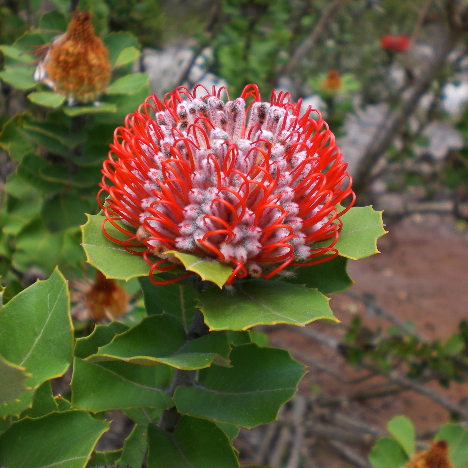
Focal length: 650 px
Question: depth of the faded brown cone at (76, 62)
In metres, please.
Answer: 0.377 m

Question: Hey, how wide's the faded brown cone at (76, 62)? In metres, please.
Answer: 0.039 m

